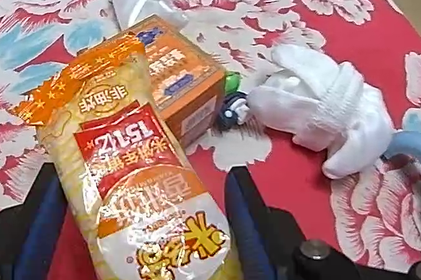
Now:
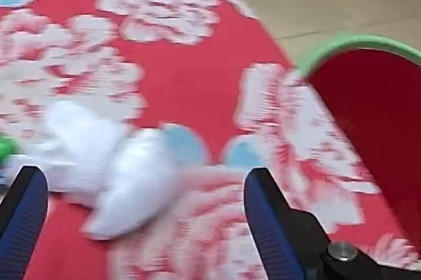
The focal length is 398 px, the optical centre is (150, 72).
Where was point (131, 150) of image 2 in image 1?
[369, 98]
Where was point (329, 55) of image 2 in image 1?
out of view
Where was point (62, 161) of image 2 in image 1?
[309, 98]
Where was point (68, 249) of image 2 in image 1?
[292, 189]
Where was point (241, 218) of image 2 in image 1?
out of view
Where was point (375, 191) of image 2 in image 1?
out of view
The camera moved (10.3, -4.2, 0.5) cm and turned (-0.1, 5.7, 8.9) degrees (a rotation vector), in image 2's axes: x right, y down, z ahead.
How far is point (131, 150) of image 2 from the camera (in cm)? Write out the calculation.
Match in image 1: (369, 98)
Lens distortion: too large to triangulate
Depth by eye ≈ 18.8 cm
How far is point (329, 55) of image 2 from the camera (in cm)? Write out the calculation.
Match in image 1: out of view, so can't triangulate
Depth by eye ≈ 34.9 cm
